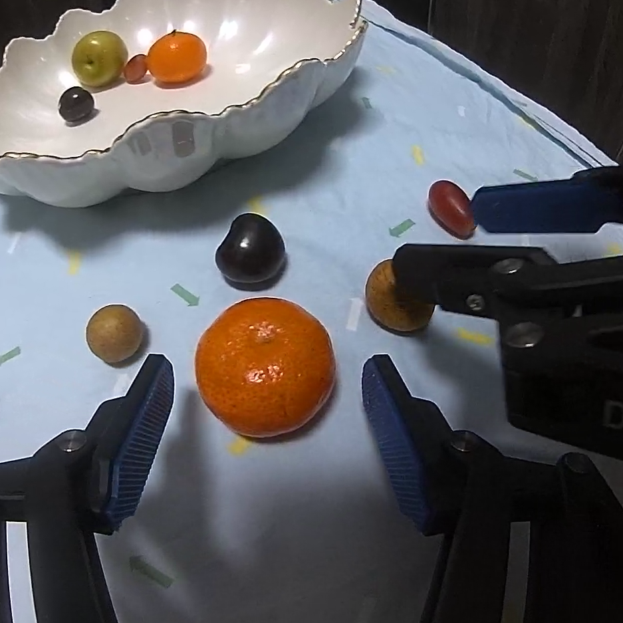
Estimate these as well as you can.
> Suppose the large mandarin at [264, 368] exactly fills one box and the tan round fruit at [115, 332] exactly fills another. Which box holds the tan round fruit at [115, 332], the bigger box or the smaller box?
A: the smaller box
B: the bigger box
A
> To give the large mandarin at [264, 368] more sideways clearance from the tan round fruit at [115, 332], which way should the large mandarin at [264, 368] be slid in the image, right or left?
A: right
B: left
A
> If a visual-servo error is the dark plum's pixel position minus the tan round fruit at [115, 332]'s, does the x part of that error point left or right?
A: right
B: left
A
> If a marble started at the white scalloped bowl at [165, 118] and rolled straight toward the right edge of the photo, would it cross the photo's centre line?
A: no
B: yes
B
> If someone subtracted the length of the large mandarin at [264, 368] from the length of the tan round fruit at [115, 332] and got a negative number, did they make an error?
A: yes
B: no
B
